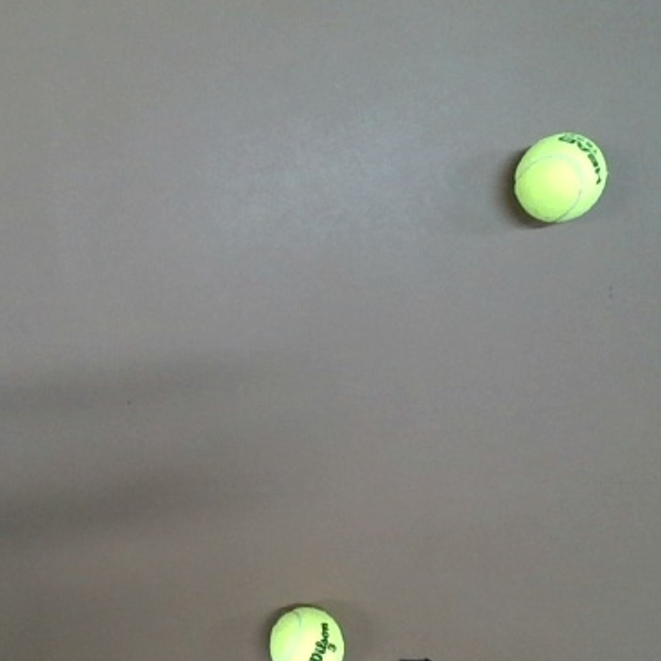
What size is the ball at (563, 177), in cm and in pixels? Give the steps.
True size ≈ 6.6 cm
Edge pixels: (515, 177), (606, 177)
Size in pixels = 606 - 515 = 91 px
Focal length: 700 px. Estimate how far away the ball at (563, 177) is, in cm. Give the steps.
Depth = focal length × true size / size in pixels = 700 × 6.6 / 91 = 50.8 cm
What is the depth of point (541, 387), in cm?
61.4
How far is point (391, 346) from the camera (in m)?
0.605
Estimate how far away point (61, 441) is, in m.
0.624
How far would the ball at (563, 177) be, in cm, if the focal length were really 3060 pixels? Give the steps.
Depth = focal length × true size / size in pixels = 3060 × 6.6 / 91 = 221.9 cm
